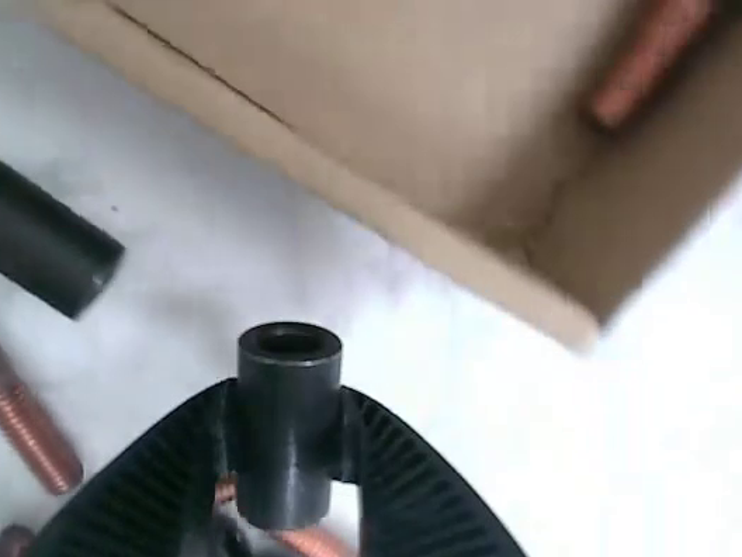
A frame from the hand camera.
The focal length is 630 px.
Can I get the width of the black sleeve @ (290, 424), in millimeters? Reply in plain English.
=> The estimated width of the black sleeve @ (290, 424) is 21mm.
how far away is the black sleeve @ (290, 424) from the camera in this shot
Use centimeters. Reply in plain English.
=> Measured from the camera, the black sleeve @ (290, 424) is 11.4cm away.
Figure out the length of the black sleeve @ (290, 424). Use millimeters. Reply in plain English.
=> At its longest, the black sleeve @ (290, 424) measures roughly 40mm.
